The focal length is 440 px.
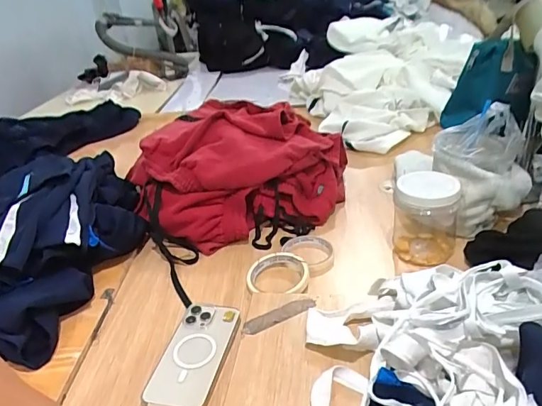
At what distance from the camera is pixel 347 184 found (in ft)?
3.285

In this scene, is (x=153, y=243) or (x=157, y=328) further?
(x=153, y=243)

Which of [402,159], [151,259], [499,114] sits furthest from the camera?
[402,159]

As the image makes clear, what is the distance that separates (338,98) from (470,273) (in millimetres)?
843

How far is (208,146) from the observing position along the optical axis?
2.596 feet

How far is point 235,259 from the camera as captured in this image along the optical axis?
2.466 feet

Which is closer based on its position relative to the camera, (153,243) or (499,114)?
(499,114)

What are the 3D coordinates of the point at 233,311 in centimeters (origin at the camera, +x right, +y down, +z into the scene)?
(-5.2, 15.1, 61.1)

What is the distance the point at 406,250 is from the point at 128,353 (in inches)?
17.76

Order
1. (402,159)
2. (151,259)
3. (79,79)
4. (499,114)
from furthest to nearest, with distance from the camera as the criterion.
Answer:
(79,79), (402,159), (151,259), (499,114)

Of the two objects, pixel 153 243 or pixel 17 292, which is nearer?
pixel 17 292

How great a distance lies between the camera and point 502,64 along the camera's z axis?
739 mm

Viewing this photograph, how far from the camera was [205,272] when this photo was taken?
0.746 metres

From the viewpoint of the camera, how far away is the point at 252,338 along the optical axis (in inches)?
20.72

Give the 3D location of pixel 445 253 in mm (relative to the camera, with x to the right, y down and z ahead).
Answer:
(278, 81, 702)

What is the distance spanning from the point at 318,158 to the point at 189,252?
298 mm

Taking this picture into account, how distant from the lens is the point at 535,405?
34.6 centimetres

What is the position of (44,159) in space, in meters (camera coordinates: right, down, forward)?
(-0.510, -0.098, 0.987)

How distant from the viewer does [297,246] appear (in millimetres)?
753

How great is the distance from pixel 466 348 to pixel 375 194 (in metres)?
0.558

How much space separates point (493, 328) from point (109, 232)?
22.30 inches

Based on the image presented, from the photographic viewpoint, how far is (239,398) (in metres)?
0.467

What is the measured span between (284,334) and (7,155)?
2.788ft
